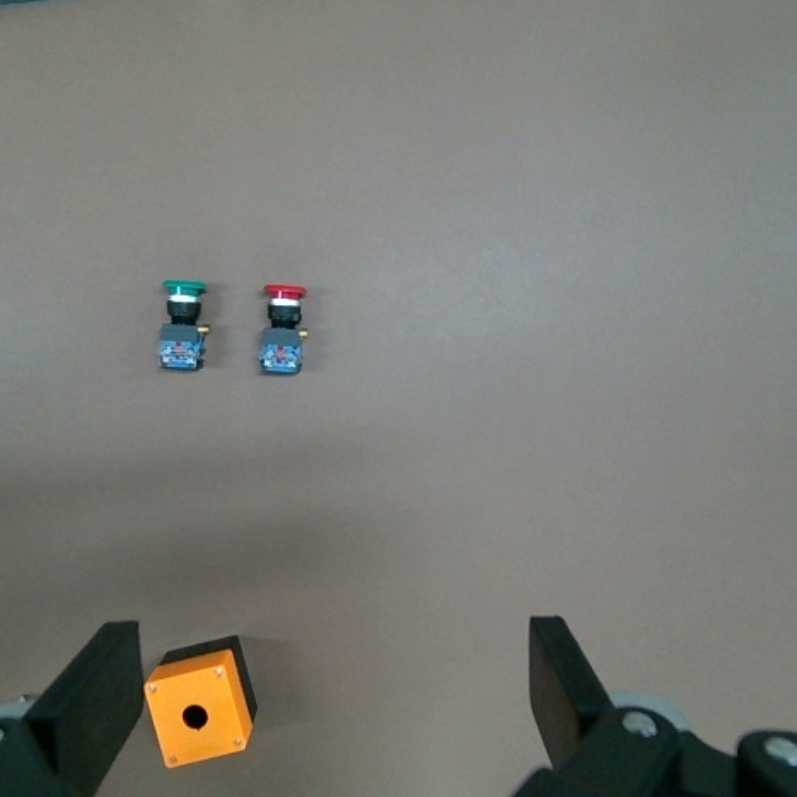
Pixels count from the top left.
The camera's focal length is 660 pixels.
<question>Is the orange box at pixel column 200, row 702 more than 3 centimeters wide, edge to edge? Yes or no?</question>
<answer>Yes</answer>
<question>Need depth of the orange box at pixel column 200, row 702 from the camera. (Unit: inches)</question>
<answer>22.2 inches</answer>
